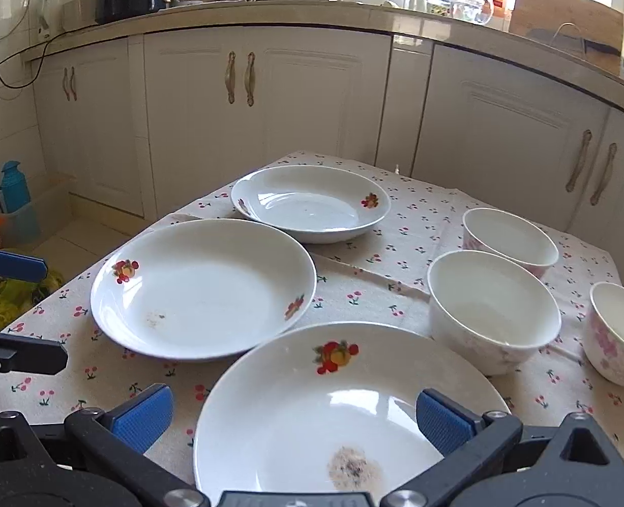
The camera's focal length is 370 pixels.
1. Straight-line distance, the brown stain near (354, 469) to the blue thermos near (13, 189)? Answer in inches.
That's roughly 65.7 in.
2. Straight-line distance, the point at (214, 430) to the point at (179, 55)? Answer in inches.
That's roughly 40.9 in.
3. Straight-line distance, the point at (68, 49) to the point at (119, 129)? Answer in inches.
That's roughly 17.5 in.
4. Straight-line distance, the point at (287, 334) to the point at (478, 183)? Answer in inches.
That's roughly 26.3 in.
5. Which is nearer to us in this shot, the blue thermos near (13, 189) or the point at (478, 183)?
the point at (478, 183)
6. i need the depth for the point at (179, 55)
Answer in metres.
Around 0.920 m.
